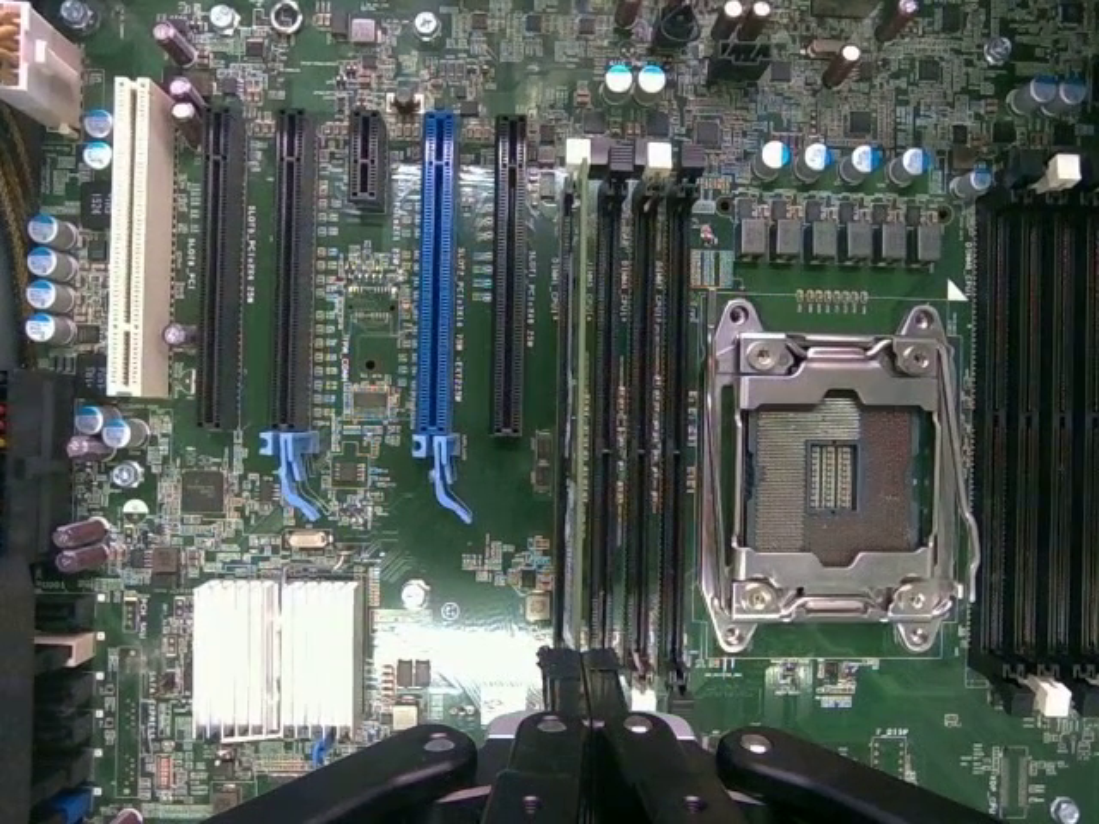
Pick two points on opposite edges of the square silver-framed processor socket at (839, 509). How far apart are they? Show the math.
True size ≈ 8.4 cm
Edge pixels: (838, 620), (841, 335)
Apparent size = √((841 − 838)² + (620 − 335)²) = 285 px
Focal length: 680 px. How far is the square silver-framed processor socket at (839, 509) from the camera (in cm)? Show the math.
Depth = focal length × true size ÷ apparent size = 680 × 8.4 ÷ 285 = 20.0 cm
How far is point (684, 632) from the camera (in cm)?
20.1
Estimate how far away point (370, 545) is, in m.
0.198
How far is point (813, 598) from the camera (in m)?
0.198
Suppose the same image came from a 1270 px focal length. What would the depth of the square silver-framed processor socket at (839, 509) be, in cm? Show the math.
Depth = focal length × true size ÷ apparent size = 1270 × 8.4 ÷ 285 = 37.4 cm
